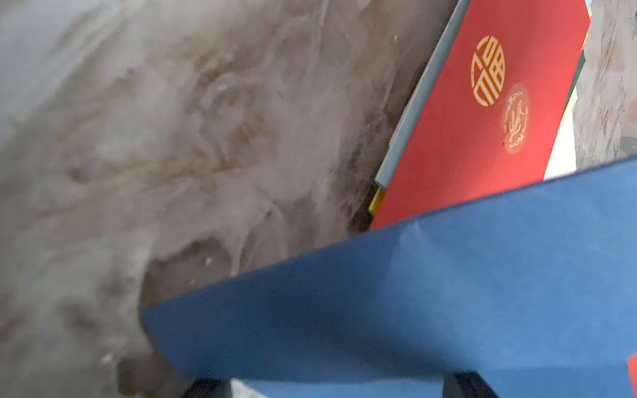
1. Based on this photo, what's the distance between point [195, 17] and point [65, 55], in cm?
2.5 centimeters
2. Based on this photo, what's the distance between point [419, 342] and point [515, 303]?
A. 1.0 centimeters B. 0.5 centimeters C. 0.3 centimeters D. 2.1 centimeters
D
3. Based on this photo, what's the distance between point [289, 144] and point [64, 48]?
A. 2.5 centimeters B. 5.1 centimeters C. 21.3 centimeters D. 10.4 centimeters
B
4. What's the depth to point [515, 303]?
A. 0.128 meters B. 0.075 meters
B
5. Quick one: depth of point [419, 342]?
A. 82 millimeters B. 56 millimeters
A
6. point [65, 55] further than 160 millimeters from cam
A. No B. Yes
A
